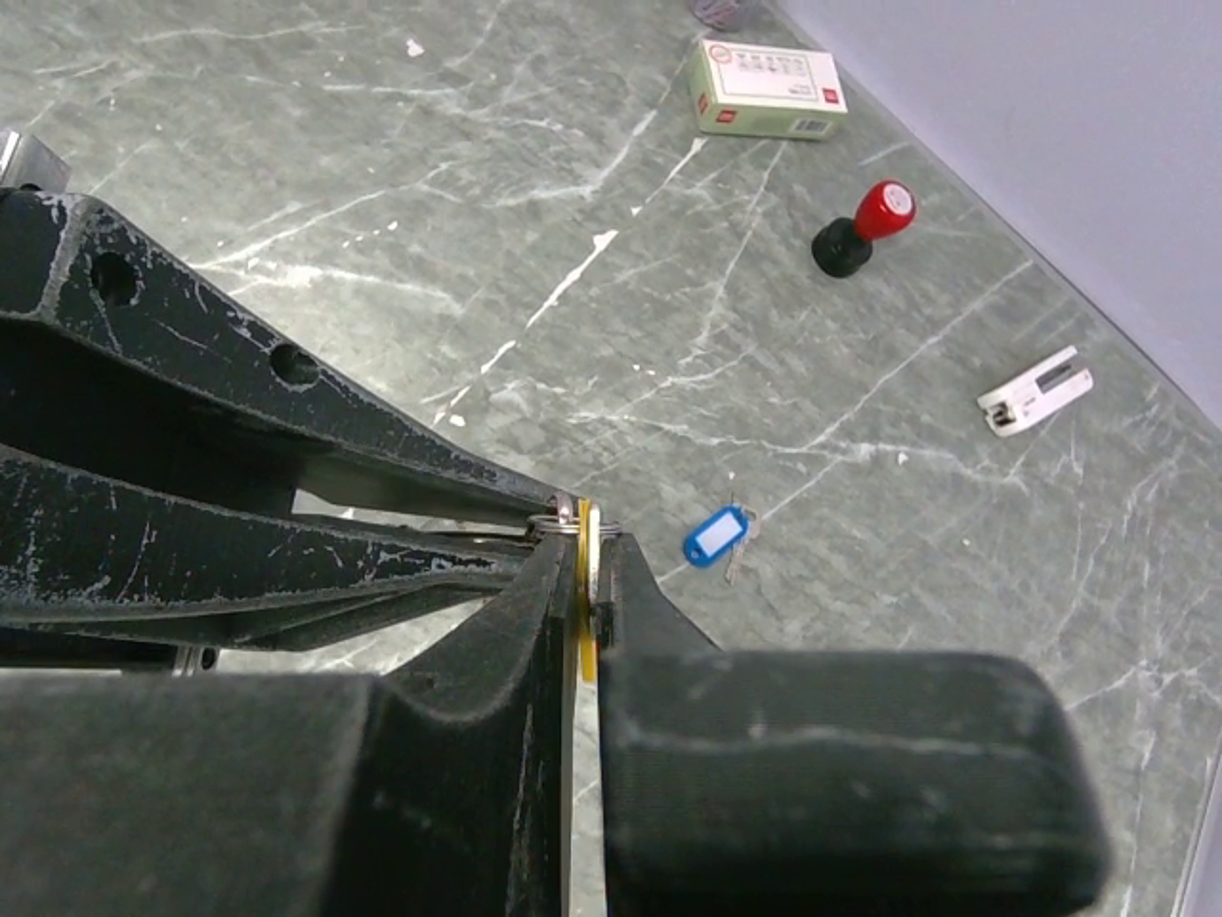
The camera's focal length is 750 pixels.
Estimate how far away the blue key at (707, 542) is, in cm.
49.3
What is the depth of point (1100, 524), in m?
0.590
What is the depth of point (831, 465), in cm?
51.8
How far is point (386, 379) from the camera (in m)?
0.430
